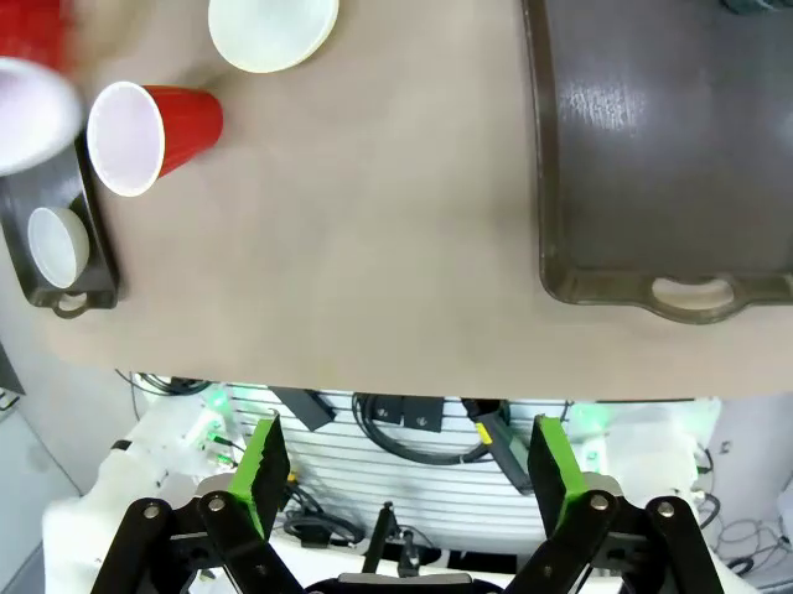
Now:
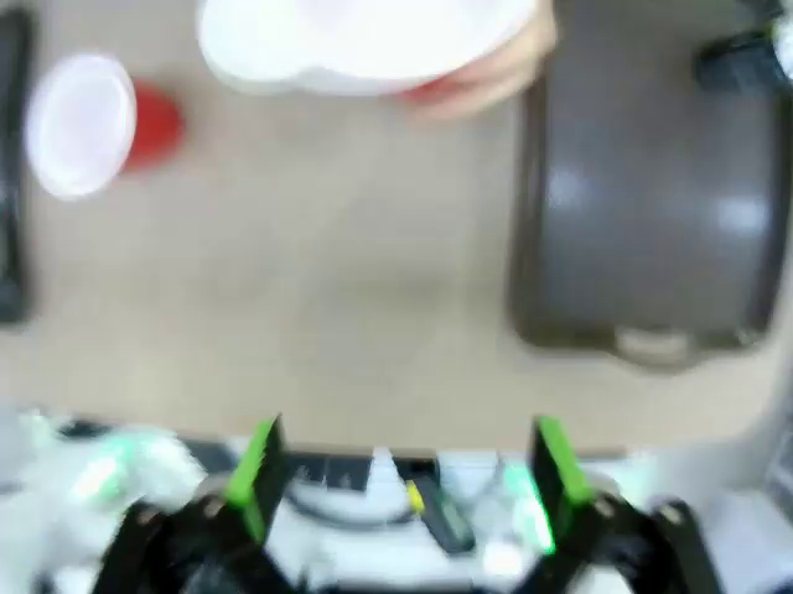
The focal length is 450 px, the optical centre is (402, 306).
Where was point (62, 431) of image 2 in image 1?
[165, 388]
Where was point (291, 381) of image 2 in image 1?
[350, 332]
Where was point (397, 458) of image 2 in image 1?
[464, 399]
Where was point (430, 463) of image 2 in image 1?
[497, 403]
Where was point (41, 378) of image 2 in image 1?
[137, 345]
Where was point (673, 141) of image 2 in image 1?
[700, 76]
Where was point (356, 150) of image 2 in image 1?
[378, 120]
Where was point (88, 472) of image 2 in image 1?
[189, 422]
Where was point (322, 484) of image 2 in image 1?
[400, 425]
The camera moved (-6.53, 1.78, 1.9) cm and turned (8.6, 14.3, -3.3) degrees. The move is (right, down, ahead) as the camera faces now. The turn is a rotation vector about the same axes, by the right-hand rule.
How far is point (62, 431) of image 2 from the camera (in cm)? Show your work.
Match in image 1: (165, 388)
Lens distortion: too large to triangulate
Estimated depth ≈ 56.1 cm
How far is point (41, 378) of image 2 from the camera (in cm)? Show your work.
Match in image 1: (137, 345)
Lens distortion: too large to triangulate
Estimated depth ≈ 41.7 cm
